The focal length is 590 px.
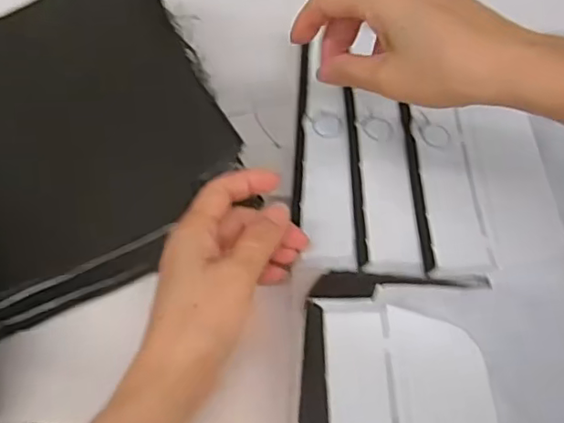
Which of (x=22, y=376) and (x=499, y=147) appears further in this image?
(x=499, y=147)

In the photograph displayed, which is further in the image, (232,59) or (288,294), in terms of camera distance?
(232,59)

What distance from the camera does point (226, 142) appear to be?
370 mm

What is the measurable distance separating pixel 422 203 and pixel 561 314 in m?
0.108

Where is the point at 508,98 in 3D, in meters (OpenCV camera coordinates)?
(0.116, -0.057, 0.294)

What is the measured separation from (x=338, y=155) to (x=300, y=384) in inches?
6.45

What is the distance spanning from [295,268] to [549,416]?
163 millimetres

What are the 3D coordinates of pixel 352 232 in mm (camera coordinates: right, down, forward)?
(47, 13, 387)

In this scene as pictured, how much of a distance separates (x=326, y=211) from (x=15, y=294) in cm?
19.7

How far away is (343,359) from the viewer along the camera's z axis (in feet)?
1.108

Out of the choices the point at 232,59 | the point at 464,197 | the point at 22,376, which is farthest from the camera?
the point at 232,59

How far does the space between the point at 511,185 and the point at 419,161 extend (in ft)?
0.215

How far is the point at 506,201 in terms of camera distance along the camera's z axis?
1.320ft

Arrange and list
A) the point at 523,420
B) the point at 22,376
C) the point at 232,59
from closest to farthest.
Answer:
the point at 523,420
the point at 22,376
the point at 232,59

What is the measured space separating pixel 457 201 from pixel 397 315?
0.323 feet

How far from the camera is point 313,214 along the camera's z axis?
0.398 meters

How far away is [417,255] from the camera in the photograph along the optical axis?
37.6 centimetres

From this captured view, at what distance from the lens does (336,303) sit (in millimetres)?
357

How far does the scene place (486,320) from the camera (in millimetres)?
350

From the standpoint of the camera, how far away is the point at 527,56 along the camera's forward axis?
28.4 centimetres

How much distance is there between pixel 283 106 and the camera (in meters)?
0.483

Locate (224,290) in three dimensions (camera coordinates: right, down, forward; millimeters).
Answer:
(-30, 41, 316)

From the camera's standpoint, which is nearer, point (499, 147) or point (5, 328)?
point (5, 328)
